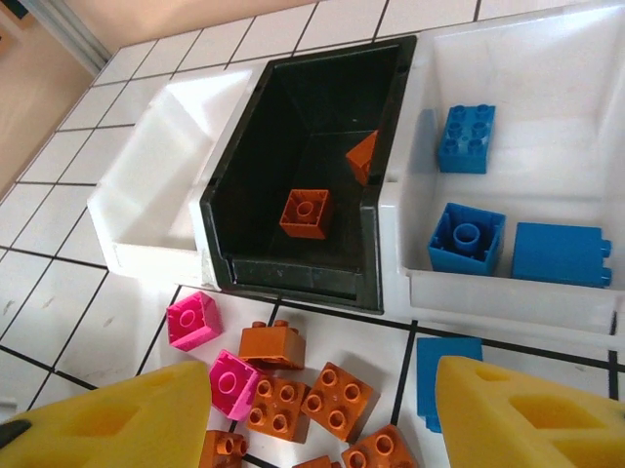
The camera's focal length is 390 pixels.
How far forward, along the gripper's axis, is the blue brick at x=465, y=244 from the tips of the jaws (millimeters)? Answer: 115mm
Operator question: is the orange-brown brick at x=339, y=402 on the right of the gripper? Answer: yes
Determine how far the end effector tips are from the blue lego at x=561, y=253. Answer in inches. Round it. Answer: 6in
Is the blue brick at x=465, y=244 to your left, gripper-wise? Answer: no
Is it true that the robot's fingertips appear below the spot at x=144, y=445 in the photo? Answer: no
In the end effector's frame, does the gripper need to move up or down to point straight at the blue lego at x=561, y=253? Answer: down
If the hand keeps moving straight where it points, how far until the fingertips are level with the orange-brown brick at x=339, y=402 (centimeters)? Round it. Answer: 8cm
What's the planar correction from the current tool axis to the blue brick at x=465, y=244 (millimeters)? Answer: right by 79mm / down by 22mm
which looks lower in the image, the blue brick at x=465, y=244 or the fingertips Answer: the fingertips
